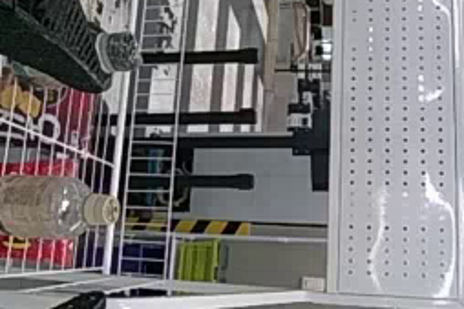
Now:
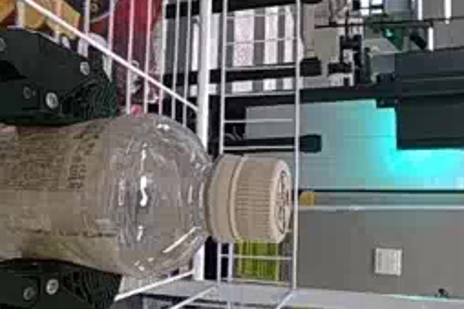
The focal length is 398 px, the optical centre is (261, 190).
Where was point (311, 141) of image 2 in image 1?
[245, 180]
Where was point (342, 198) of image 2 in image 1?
[276, 231]
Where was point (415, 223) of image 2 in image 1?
hidden
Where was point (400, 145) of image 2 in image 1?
[315, 187]
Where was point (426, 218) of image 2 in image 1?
hidden
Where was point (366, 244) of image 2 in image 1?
[295, 272]
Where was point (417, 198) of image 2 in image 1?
hidden
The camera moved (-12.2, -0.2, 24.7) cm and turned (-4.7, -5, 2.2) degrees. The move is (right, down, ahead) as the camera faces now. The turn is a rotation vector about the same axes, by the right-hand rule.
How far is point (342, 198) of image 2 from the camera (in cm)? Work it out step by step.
Match in image 1: (276, 231)
Lens distortion: small
With the camera's turn undone = (276, 231) rotated by (4.7, 5, -2.2) degrees = (312, 197)
Parallax in x = 312 - 342 = -30 px
Pixels from centre = 312 - 261 = 51 px
Depth = (focal length * move right - pixels from centre * move ahead) / parallax = (398 * (-12.2) - 51 * 24.7) / (-30) = (-4855.6 - 1259.7) / (-30) = -6115.3 / (-30) = 203.8 cm
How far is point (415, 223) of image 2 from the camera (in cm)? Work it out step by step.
Match in image 1: hidden, so can't triangulate
Depth ≈ 187.2 cm
